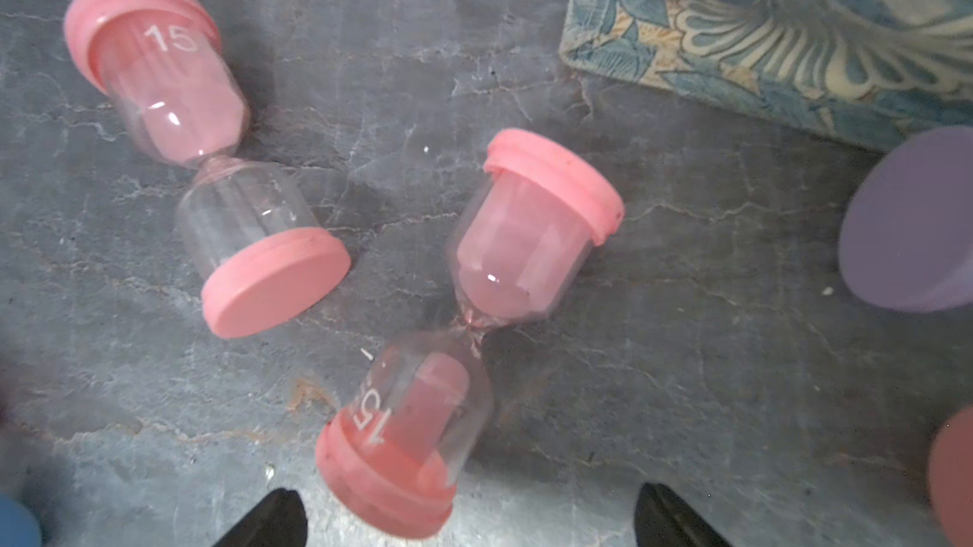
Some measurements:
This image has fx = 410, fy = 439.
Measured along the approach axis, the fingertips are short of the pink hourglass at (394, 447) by 0.6 inches.
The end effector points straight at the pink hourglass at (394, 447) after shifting 0.8 inches to the left and 0.1 inches up.
